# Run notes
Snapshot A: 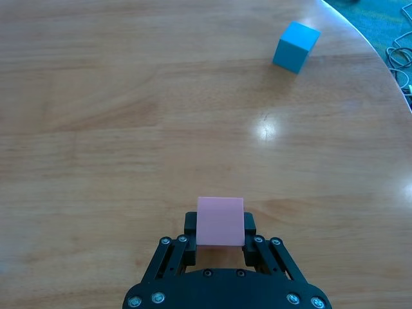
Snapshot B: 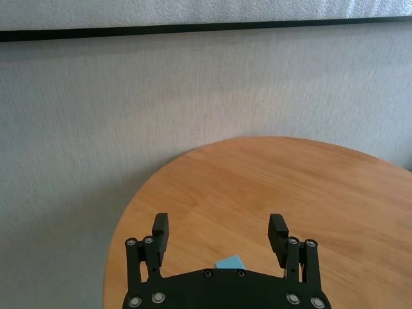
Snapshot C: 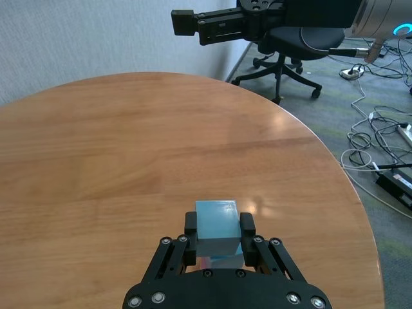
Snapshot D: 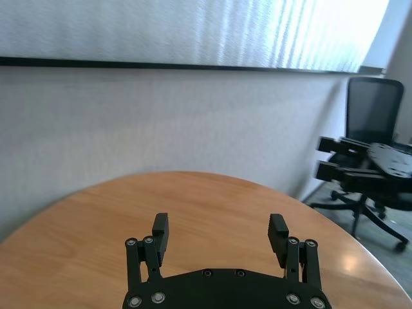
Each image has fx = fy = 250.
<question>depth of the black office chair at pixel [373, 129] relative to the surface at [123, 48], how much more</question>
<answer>1.166 m</answer>
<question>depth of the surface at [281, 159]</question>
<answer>1.297 m</answer>
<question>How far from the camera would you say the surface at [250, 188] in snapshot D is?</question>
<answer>0.594 m</answer>
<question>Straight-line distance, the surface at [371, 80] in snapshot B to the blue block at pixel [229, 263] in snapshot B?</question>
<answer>0.771 m</answer>
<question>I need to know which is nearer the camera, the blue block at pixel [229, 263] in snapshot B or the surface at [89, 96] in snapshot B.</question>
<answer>the blue block at pixel [229, 263] in snapshot B</answer>
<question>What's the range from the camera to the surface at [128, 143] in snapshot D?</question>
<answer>0.555 m</answer>
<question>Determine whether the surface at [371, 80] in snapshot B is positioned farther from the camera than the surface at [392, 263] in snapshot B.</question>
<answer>yes</answer>
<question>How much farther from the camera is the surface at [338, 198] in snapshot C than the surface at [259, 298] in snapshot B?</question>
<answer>0.206 m</answer>
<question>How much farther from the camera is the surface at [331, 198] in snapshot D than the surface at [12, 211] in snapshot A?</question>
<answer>1.901 m</answer>
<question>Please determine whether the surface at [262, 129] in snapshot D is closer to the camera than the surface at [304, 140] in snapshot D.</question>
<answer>yes</answer>
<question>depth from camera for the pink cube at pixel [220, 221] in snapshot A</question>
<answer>0.158 m</answer>
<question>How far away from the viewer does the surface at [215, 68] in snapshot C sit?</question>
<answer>1.623 m</answer>
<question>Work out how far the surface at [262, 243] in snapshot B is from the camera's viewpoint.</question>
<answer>0.357 m</answer>
